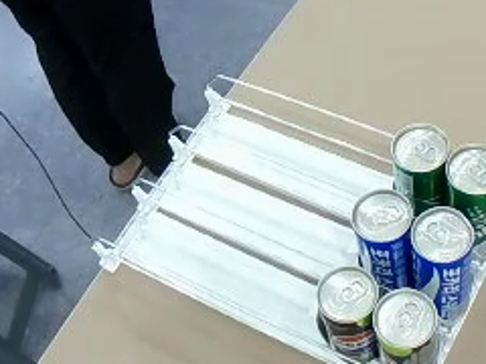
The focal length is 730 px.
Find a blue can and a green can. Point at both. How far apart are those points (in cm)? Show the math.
Blue can: at (383, 215), depth ≈ 60.3 cm
Green can: at (476, 170), depth ≈ 61.1 cm
Offset across the image ≈ 8.9 cm
Depth offset = 61.1 - 60.3 = 0.8 cm
Total distance = √(offset across the image² + depth offset²) = √(8.9² + 0.8²) = 8.9 cm
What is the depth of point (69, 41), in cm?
141.8
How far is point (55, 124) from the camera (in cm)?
210.8
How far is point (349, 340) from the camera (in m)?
0.62
